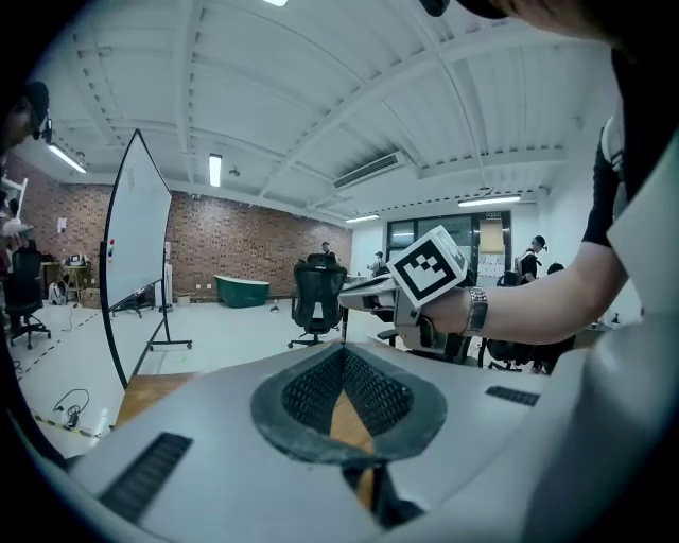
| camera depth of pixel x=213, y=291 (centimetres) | 321.9 |
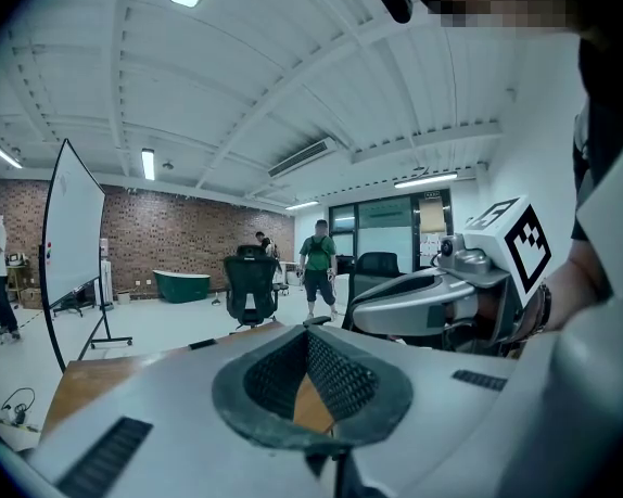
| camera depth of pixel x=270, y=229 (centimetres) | 556.7 |
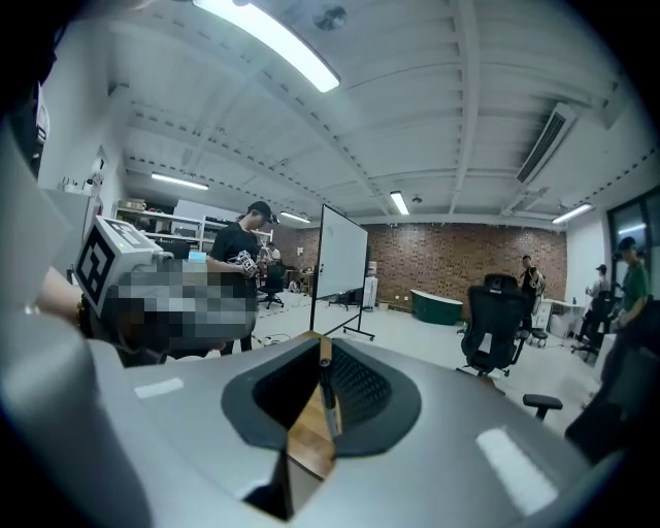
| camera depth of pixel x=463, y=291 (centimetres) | 318.9 |
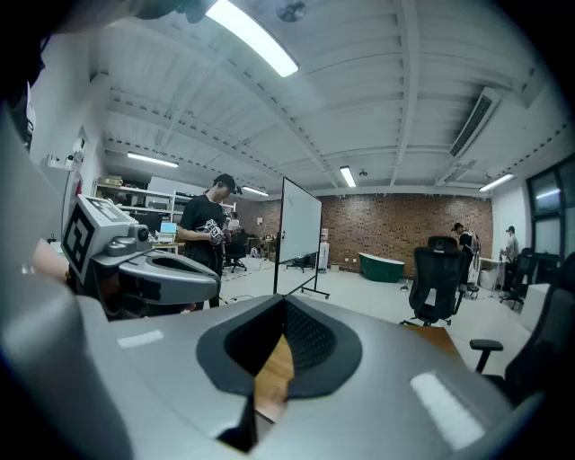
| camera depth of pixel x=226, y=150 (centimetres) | 257.3 |
